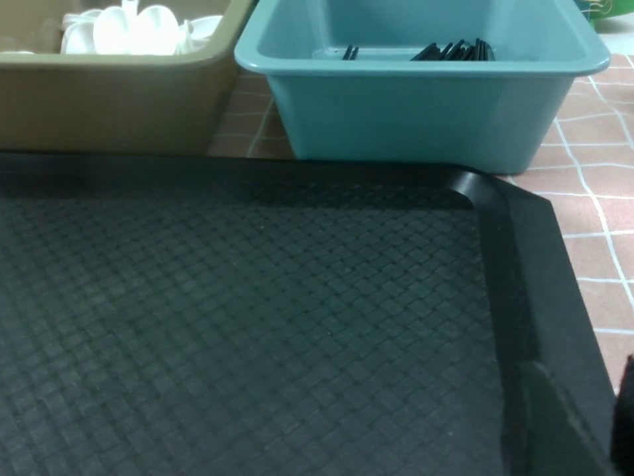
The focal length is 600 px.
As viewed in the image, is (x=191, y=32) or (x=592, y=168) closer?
(x=592, y=168)

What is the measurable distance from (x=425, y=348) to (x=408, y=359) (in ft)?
0.04

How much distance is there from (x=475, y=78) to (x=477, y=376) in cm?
17.1

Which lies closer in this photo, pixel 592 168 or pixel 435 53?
pixel 592 168

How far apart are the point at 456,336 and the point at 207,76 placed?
23.6 cm

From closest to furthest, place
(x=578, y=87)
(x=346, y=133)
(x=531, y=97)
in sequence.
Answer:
(x=531, y=97) < (x=346, y=133) < (x=578, y=87)

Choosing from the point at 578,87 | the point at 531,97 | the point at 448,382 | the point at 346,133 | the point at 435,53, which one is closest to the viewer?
the point at 448,382

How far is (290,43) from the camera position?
0.49 m

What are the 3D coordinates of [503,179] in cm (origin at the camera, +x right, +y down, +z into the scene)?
(13.2, -4.1, 41.5)

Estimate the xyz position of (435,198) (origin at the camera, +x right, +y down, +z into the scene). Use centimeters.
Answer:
(8.0, -2.7, 39.8)

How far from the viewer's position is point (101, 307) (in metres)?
0.34

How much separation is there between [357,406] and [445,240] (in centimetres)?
13.3

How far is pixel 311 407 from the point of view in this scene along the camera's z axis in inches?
10.83

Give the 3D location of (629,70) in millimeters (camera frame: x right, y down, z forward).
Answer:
(294, -158, 548)

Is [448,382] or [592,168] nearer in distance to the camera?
[448,382]

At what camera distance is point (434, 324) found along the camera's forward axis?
0.31 m

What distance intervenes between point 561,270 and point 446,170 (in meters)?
0.13

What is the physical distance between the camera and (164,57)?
0.38 m

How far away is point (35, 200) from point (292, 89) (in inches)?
7.49

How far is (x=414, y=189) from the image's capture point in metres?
0.41

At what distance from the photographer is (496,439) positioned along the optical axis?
0.26 meters

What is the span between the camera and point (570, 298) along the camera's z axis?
0.28m

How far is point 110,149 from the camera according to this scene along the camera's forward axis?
442 millimetres
